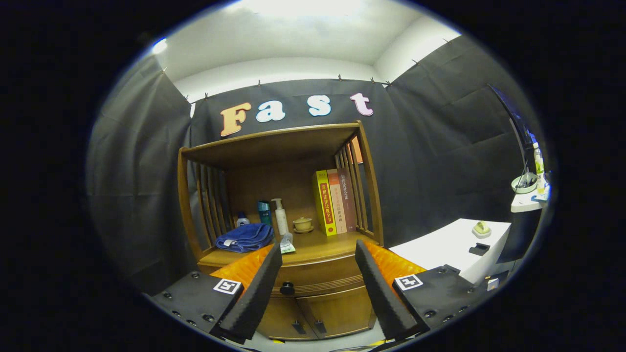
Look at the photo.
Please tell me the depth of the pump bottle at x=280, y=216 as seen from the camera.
67.1 cm.

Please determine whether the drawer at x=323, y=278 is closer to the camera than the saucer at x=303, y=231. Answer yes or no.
Yes.

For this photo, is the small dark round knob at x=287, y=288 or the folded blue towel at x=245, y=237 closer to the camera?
The small dark round knob.

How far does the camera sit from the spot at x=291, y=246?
44.9 cm.

